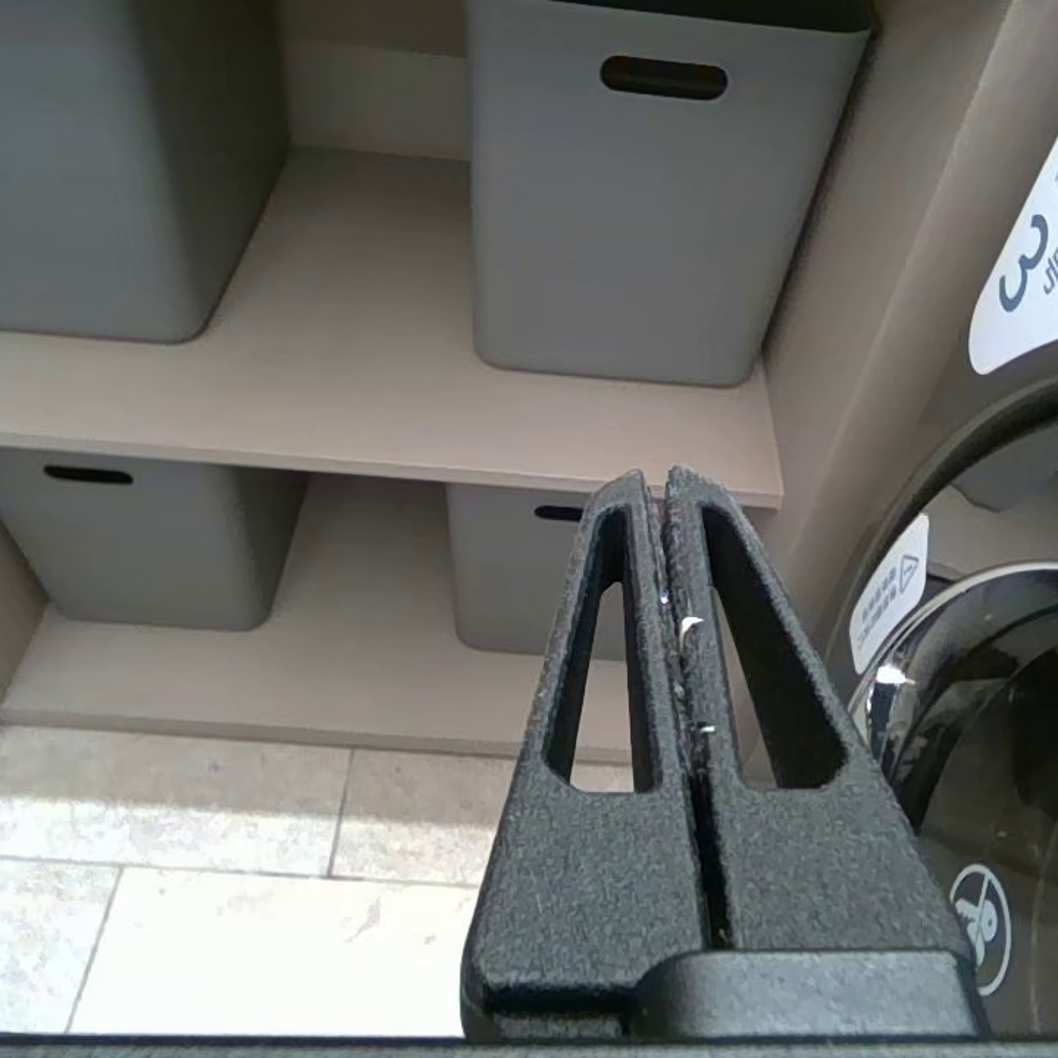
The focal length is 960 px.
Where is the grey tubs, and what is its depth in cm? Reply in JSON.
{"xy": [651, 190], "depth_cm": 64.5}
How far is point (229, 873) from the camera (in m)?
0.927
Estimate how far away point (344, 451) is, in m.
0.710
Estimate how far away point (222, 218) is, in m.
0.766
